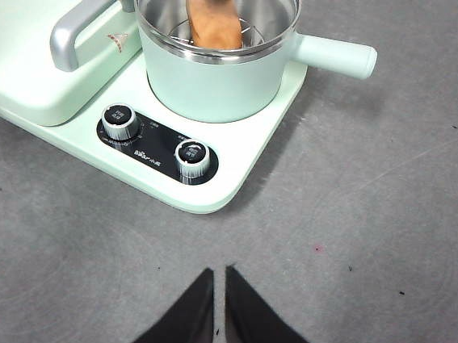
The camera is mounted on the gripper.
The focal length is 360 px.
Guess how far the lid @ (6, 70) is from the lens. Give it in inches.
14.3 inches.
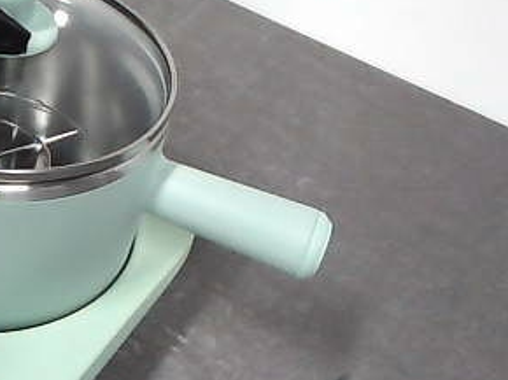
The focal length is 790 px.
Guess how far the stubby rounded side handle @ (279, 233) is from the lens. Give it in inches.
13.4 inches.
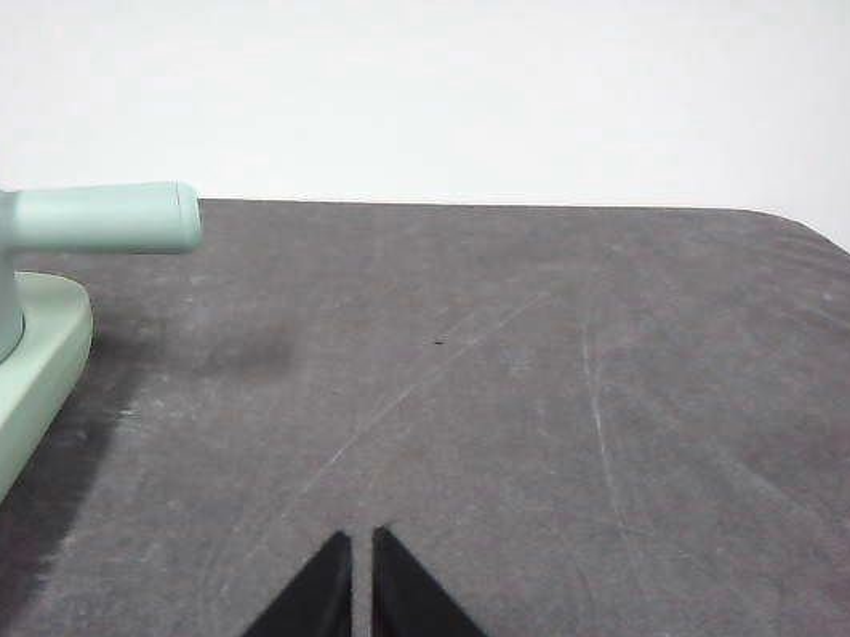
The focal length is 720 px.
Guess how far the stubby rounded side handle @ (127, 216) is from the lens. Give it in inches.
12.2 inches.
